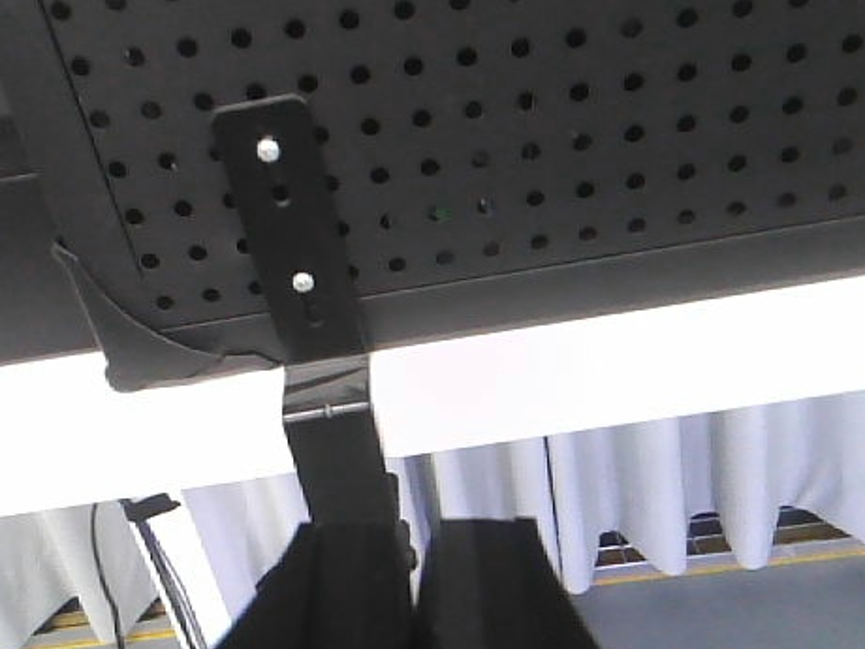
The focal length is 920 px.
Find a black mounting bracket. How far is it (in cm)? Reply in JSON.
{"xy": [267, 143], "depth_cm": 28.8}
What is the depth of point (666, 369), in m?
0.315
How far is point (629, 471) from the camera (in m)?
1.260
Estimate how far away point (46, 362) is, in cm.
36.8
